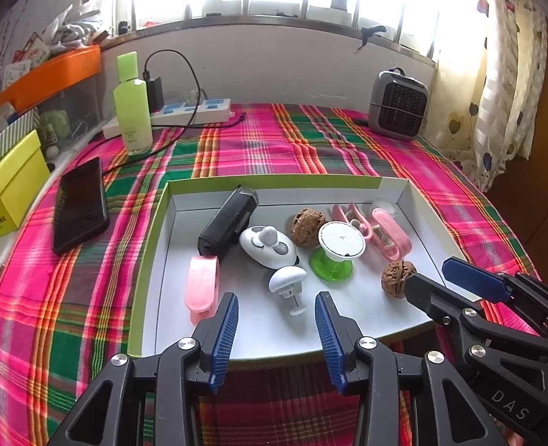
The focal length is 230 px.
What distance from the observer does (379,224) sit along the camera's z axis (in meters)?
0.180

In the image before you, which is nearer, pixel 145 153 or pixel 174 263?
pixel 174 263

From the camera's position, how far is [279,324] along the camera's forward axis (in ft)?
0.460

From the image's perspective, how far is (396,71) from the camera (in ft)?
1.182

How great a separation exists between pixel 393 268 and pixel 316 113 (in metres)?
0.404

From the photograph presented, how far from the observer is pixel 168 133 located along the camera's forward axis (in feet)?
1.122

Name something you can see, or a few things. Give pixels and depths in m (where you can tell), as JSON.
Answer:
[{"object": "small grey heater", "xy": [398, 104], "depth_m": 0.352}, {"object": "black phone", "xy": [81, 205], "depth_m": 0.197}, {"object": "black case", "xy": [227, 224], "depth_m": 0.166}, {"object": "yellow box", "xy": [7, 193]}, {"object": "orange tray", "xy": [49, 76]}, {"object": "green bottle", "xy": [132, 106], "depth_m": 0.248}]

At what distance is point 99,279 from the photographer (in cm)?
15.1

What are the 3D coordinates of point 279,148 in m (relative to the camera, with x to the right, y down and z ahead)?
(0.007, -0.100, 0.303)

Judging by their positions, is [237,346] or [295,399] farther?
[237,346]

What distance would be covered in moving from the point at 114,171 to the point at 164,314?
232 mm

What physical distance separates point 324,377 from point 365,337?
6.6 cm

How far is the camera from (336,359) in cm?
7.1

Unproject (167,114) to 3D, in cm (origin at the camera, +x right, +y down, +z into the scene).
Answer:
(-18.7, -19.3, 35.2)

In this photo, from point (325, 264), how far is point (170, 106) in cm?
41.4

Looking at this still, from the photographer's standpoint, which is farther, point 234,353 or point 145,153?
point 145,153

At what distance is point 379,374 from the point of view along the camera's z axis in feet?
0.187

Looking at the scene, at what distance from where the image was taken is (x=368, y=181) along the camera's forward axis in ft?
0.696
